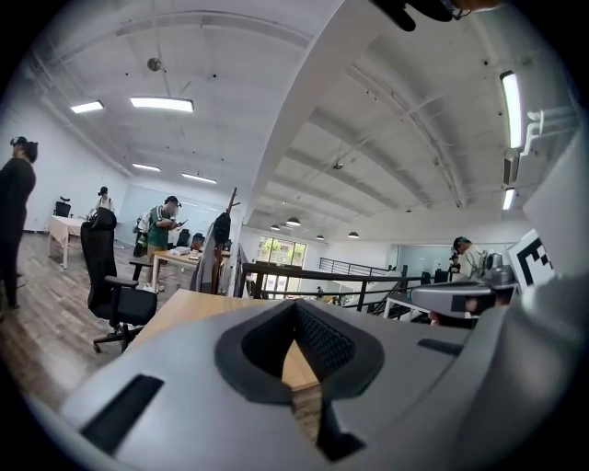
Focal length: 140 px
far object the spot at pixel (404, 190) vs the spot at pixel (329, 212) = spot at pixel (329, 212)
viewer distance to the spot at pixel (373, 197) (feet) = 15
the spot at pixel (171, 302) distance from lens (feet) = 2
